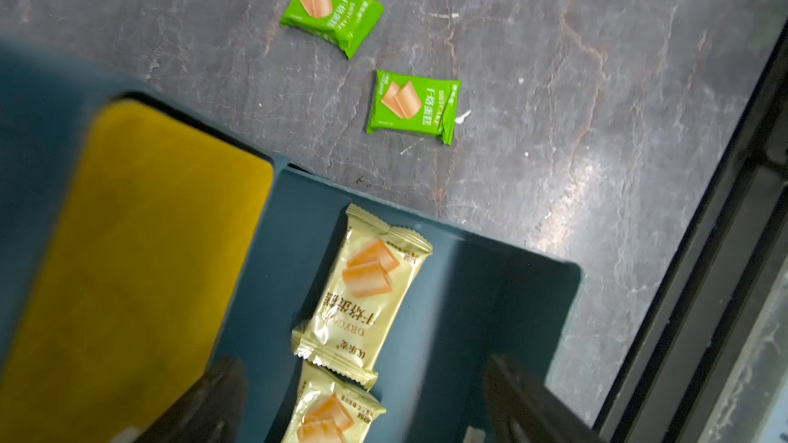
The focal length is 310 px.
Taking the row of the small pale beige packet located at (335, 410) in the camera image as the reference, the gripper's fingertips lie above it.
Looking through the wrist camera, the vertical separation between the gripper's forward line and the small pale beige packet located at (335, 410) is 8.8 centimetres down.
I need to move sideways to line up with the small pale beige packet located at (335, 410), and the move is 1.6 centimetres to the left.
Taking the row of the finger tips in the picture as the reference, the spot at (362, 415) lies below it.
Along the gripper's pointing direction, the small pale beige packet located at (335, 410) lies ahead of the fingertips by 3.9 centimetres.
